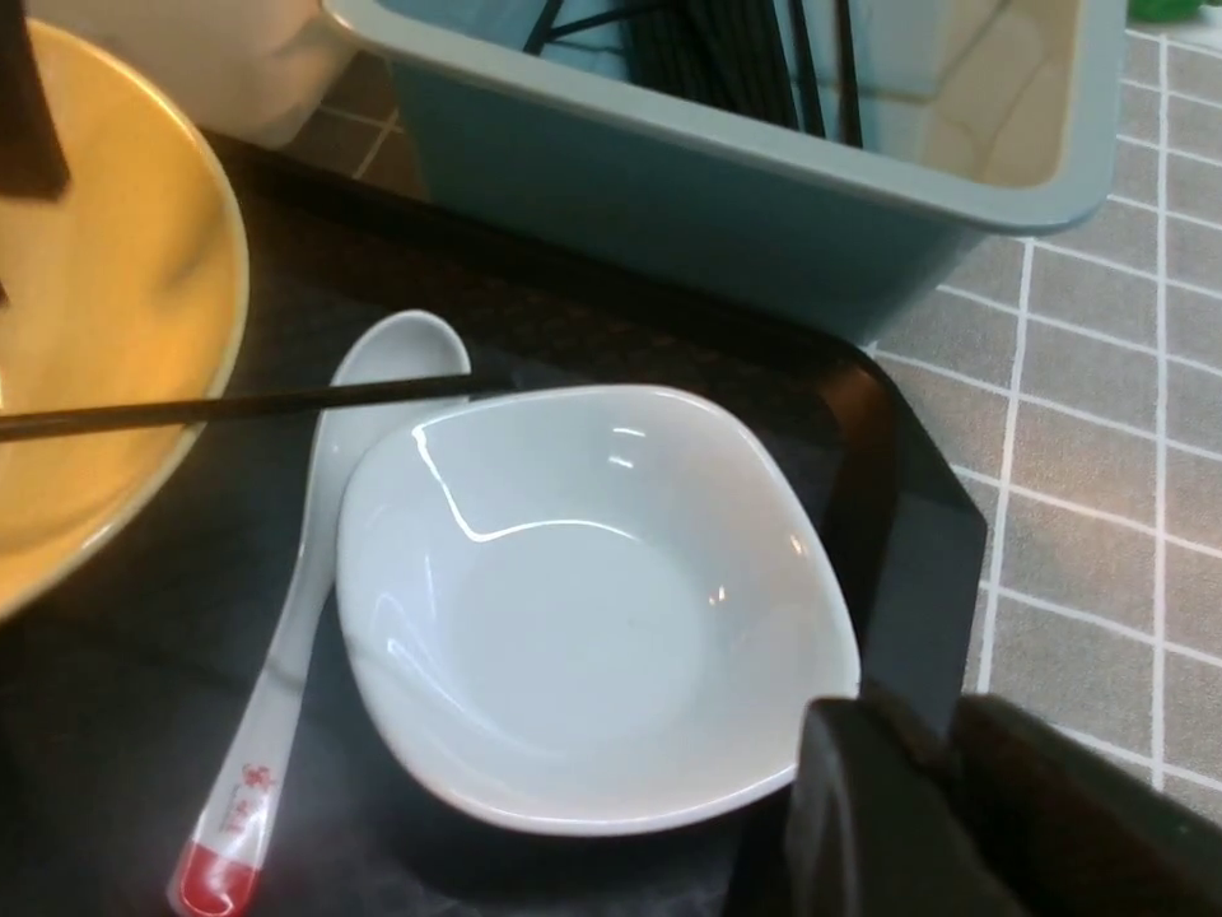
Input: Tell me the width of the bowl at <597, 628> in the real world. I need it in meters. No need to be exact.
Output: 0.13 meters
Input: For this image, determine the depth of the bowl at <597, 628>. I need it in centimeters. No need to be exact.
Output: 32 centimeters
